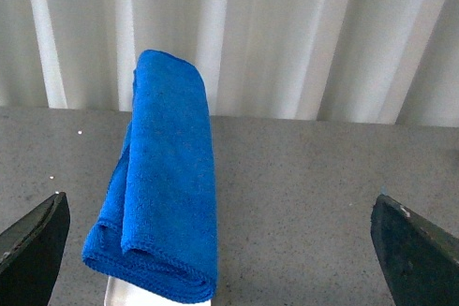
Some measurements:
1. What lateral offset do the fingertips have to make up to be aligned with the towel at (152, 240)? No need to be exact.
30 millimeters left
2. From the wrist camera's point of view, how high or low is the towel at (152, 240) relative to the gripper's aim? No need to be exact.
134 millimeters down
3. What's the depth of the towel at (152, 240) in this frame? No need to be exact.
270 millimeters
